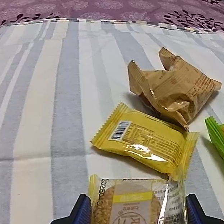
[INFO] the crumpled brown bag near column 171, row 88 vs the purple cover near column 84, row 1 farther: the purple cover
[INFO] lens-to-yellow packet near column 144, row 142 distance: 6.5 inches
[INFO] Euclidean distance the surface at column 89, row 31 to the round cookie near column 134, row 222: 19.0 inches
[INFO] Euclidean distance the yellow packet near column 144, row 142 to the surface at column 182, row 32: 20.3 inches
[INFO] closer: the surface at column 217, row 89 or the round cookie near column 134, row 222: the round cookie near column 134, row 222
